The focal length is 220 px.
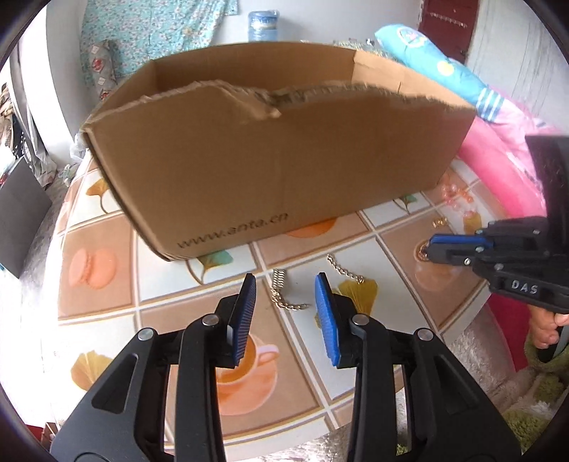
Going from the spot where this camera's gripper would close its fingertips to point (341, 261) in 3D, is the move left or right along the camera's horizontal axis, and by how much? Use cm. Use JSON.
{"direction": "right", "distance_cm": 4.1}

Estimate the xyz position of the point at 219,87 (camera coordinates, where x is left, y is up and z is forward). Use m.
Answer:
(0.024, 0.050, 0.064)

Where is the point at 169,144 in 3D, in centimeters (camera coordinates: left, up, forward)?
(4.7, 3.3, 7.5)

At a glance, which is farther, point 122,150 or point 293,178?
point 293,178

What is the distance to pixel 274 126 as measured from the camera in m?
0.088

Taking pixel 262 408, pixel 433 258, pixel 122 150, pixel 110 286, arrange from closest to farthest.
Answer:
pixel 122 150
pixel 262 408
pixel 110 286
pixel 433 258

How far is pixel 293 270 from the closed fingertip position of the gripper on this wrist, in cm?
1.8

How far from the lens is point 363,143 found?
11.7cm

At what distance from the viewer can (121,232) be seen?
15.1cm

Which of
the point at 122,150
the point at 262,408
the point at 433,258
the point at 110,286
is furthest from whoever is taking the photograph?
the point at 433,258

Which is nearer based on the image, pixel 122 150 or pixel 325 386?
pixel 122 150

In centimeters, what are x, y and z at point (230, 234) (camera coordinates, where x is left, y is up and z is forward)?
(3.6, -0.6, 14.0)

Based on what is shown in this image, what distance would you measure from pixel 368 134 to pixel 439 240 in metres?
0.110

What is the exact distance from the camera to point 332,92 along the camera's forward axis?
82 millimetres

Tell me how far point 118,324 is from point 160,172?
0.372ft

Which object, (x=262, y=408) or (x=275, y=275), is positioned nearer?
(x=262, y=408)

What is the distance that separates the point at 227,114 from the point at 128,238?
14.3 centimetres

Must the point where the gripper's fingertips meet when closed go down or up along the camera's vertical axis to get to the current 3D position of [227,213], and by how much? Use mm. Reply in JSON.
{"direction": "up", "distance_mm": 42}

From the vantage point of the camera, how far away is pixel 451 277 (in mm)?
146

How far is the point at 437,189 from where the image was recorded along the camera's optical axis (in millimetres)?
215

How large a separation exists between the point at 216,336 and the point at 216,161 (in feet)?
0.241

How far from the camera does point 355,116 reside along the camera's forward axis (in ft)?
0.322

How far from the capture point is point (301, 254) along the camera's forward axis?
0.156m

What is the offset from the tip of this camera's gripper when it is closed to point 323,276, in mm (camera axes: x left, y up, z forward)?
(-20, 8, -18)

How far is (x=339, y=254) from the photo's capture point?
15.7 centimetres

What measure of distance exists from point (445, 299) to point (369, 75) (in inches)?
12.04

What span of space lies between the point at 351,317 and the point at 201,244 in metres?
0.103
